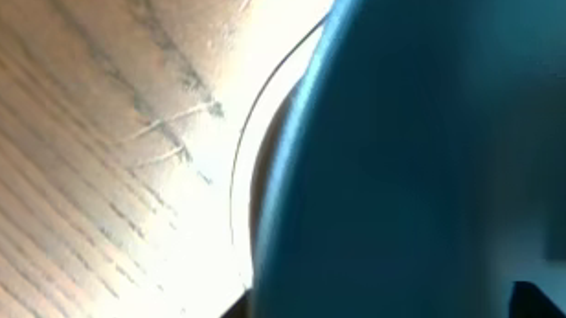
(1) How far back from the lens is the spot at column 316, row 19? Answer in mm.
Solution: Seen from the camera, the spot at column 316, row 19 lies at a depth of 109 mm.
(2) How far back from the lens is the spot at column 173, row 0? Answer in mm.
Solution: Seen from the camera, the spot at column 173, row 0 lies at a depth of 118 mm.
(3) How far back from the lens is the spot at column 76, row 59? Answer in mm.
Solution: Seen from the camera, the spot at column 76, row 59 lies at a depth of 132 mm.
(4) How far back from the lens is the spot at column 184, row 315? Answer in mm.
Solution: Seen from the camera, the spot at column 184, row 315 lies at a depth of 147 mm.
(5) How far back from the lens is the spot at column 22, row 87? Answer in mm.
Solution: Seen from the camera, the spot at column 22, row 87 lies at a depth of 139 mm.
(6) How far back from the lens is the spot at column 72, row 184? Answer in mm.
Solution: Seen from the camera, the spot at column 72, row 184 lies at a depth of 144 mm.
